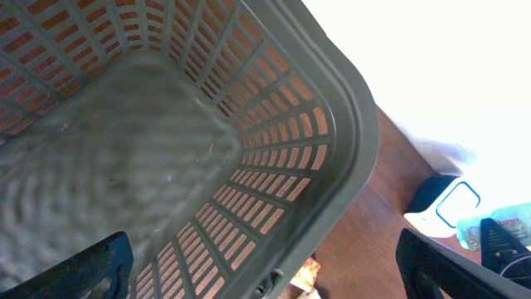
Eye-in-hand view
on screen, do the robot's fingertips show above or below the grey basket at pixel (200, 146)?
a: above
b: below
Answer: b
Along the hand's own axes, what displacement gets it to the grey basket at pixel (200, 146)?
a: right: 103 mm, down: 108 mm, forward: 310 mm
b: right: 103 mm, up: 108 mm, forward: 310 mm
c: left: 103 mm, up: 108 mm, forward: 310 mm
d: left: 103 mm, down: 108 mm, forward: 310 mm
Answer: d
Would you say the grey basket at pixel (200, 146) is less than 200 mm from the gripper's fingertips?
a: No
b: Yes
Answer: a
